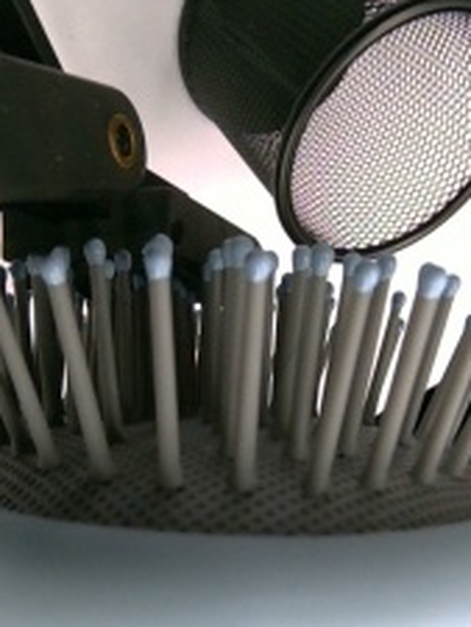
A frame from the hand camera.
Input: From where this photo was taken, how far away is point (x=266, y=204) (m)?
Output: I'd estimate 0.328 m.
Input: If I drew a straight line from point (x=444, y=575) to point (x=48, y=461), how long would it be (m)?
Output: Estimated: 0.050 m.
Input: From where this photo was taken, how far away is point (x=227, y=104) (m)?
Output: Looks like 0.226 m.
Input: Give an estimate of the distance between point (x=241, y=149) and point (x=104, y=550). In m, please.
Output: It's about 0.188 m.
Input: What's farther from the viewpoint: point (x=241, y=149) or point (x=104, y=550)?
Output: My answer is point (x=241, y=149).
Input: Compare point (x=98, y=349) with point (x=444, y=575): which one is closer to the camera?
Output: Looks like point (x=444, y=575).
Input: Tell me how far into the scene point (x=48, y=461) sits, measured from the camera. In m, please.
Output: Depth: 0.078 m.
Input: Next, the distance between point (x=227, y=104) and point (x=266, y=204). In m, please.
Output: Around 0.105 m.
